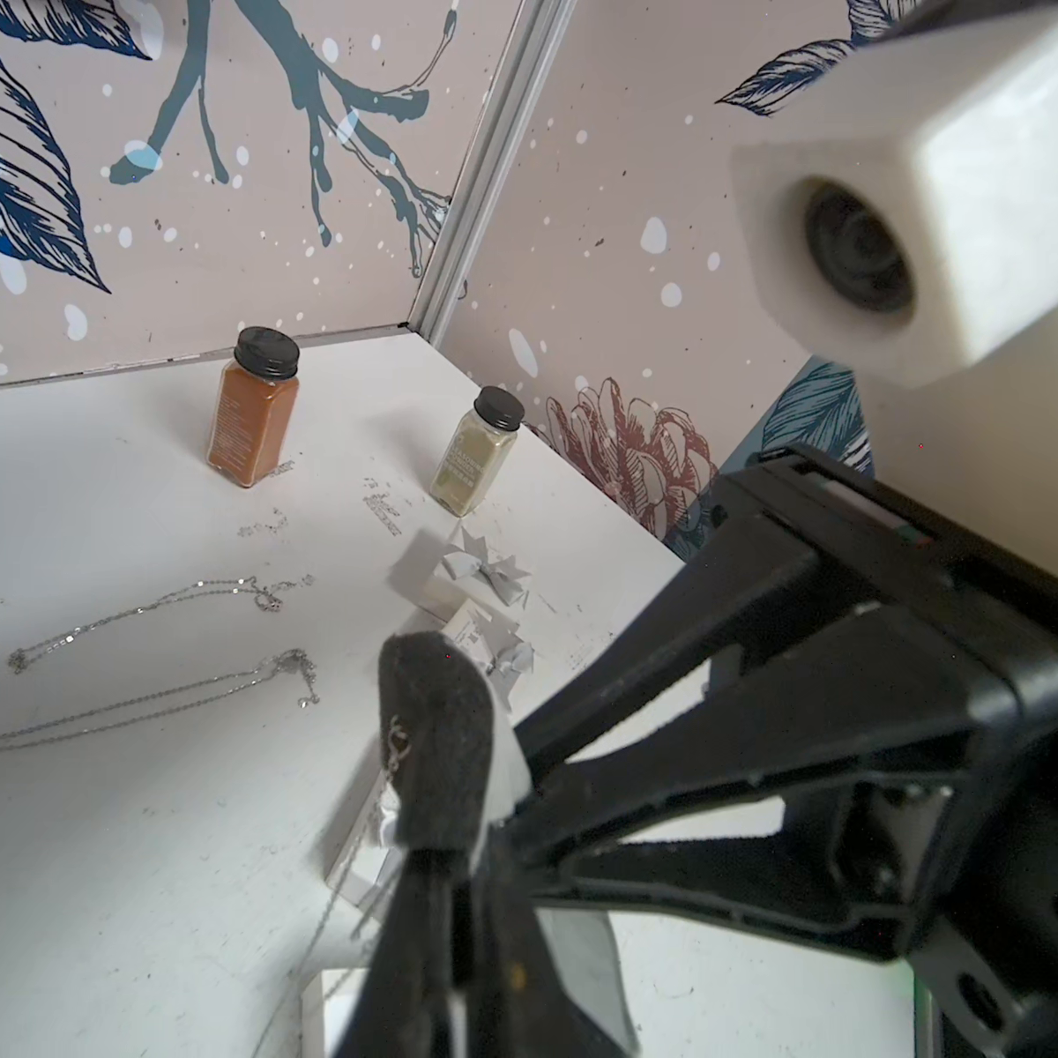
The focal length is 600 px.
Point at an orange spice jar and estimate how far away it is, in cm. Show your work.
Location: (260, 380)
Opposite edges: (234, 481), (273, 329)
Size in the image = sqrt((273 - 234)^2 + (481 - 329)^2) = 157 px
Physical size ≈ 11.0 cm
Depth = focal length * physical size / size in the image = 600 * 11.0 / 157 = 42.0 cm
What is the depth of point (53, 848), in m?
0.259
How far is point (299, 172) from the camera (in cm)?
56.2
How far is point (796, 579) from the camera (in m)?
0.111
